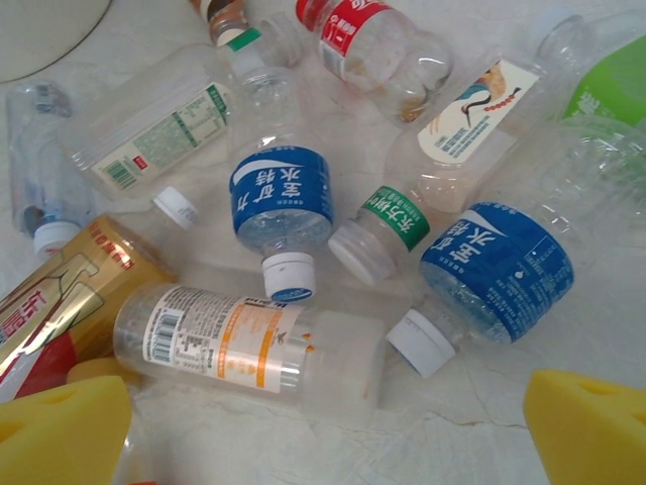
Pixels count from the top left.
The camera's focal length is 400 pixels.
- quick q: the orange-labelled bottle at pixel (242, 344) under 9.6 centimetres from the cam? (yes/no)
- No
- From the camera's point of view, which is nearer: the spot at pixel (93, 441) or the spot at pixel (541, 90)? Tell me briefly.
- The spot at pixel (93, 441) sits closer.
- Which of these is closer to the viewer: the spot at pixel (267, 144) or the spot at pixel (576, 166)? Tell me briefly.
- Closer: the spot at pixel (576, 166)
